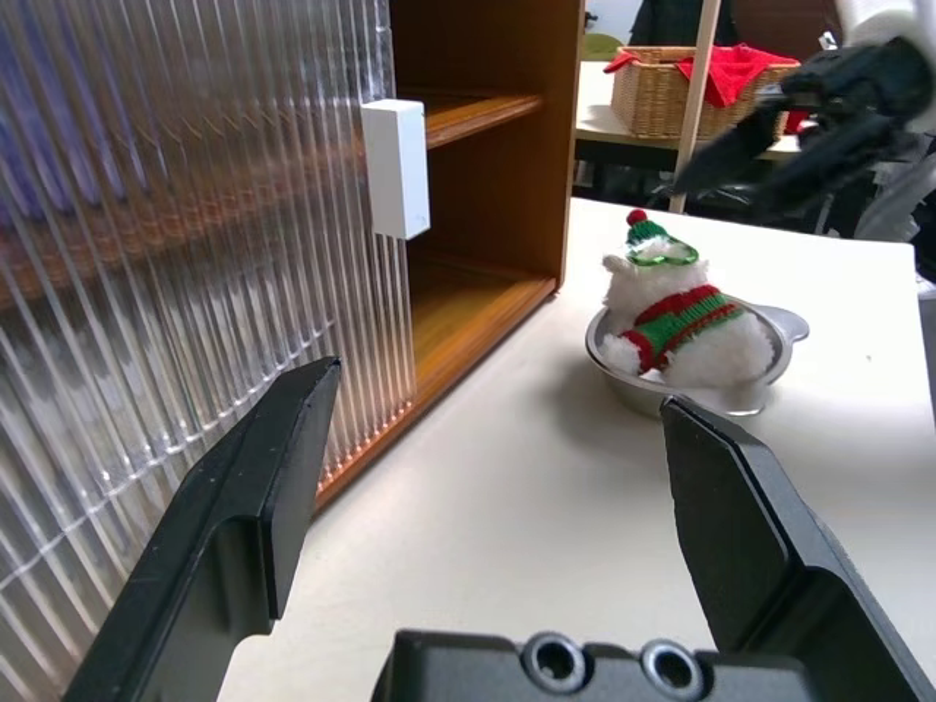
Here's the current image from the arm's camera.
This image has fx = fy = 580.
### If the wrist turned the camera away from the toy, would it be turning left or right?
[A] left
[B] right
A

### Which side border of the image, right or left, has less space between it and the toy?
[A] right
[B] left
A

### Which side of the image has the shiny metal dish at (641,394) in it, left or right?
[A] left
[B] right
B

